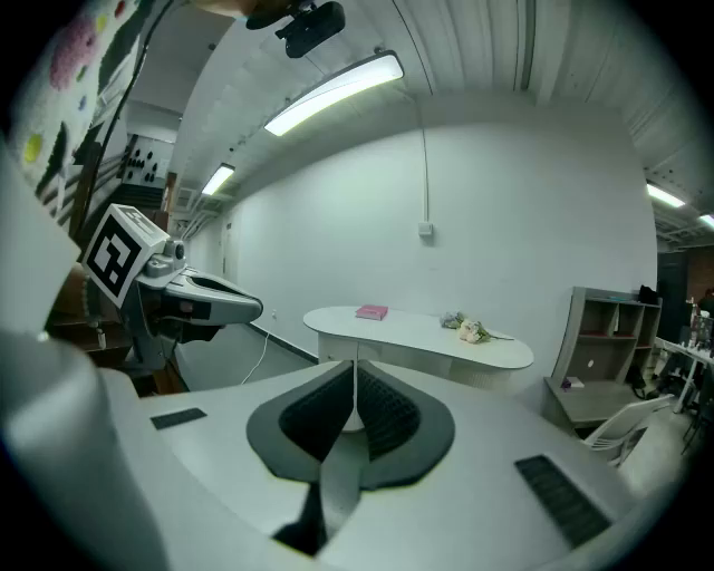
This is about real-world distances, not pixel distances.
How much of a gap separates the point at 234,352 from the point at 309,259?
143.4cm

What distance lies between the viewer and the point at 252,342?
6.358ft

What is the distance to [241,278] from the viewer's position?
2.620 metres

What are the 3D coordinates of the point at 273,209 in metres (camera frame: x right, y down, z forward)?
(-1.124, -0.962, 2.004)

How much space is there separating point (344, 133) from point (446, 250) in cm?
154.2

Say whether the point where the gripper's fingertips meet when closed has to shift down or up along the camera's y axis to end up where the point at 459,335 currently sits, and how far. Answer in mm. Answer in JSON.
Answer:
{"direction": "down", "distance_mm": 188}

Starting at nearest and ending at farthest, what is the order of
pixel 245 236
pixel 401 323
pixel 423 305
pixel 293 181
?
pixel 401 323 < pixel 423 305 < pixel 293 181 < pixel 245 236

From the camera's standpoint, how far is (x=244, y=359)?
1534 millimetres

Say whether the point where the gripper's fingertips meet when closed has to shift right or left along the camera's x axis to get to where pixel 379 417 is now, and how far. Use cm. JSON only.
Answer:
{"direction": "right", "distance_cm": 2.0}

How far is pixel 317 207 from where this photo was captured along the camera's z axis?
1545 mm

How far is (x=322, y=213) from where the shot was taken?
1503 mm

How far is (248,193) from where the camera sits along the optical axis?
2.564 metres

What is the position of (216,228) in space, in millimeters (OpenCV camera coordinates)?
(-3971, -1494, 3790)

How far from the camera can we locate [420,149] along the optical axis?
1007mm

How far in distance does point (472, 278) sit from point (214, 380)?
2.188 m

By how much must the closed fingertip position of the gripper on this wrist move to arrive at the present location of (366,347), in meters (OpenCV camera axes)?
(0.049, 0.279, 0.698)

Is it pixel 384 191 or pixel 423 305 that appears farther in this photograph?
pixel 384 191

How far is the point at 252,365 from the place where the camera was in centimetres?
145.4

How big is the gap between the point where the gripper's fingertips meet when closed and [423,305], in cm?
103.9

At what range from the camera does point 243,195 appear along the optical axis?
269.4cm

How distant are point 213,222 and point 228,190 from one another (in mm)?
1945

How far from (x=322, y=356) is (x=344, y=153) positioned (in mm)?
1704

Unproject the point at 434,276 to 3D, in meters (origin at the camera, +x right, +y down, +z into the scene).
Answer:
(0.483, -0.032, 1.006)

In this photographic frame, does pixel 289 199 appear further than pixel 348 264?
Yes

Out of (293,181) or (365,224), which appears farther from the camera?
(293,181)

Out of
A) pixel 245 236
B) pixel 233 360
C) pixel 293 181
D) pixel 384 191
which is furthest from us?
pixel 245 236

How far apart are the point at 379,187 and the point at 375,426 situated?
1.377m
